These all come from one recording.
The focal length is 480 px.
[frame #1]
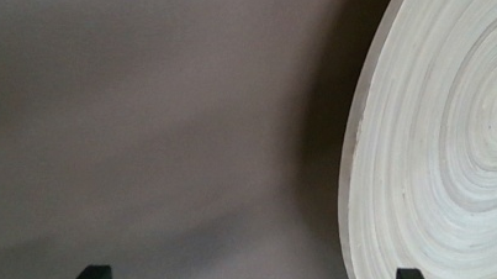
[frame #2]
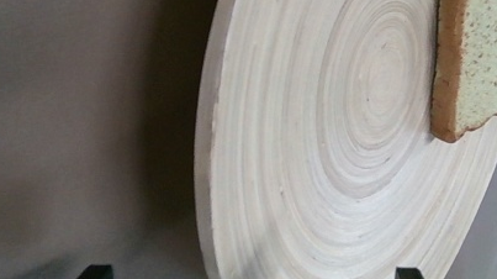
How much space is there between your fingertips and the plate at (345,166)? 9.5 cm.
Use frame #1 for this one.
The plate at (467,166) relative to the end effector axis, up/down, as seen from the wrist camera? Up 1.1 cm.
